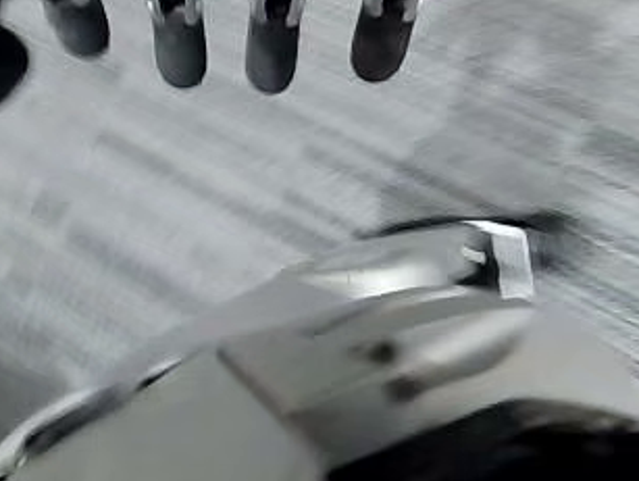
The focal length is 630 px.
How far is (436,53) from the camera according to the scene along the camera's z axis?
58.9 centimetres

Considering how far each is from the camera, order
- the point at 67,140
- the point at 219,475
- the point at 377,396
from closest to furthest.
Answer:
1. the point at 219,475
2. the point at 377,396
3. the point at 67,140

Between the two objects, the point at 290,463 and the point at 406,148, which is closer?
the point at 290,463

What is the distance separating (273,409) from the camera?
0.116 meters

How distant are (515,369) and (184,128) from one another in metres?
0.536

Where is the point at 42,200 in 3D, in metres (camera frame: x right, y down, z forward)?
(-0.322, -0.046, 0.696)

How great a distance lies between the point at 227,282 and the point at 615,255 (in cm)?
34.7

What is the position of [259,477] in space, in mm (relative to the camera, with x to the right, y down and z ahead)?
(-10, 37, 100)

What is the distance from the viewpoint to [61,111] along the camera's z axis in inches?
27.20

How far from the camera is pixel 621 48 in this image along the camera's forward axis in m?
0.556

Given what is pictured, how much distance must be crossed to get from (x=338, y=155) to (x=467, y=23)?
162 mm

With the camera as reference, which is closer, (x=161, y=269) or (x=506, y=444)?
(x=506, y=444)

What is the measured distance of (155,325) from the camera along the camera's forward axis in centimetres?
66.1

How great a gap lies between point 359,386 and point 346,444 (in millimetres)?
19

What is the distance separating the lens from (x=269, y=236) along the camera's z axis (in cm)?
63.0

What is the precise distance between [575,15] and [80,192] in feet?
1.699

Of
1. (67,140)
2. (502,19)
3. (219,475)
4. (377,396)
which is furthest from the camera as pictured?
(67,140)

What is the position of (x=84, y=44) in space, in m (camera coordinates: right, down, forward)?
(-0.066, -0.055, 0.168)

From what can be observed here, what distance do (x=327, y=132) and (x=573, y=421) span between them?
1.661 ft

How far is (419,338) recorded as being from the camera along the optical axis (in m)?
0.165

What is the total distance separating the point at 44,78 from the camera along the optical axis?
69.5 centimetres

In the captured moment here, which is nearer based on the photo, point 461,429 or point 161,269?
point 461,429

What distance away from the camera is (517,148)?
0.573 m
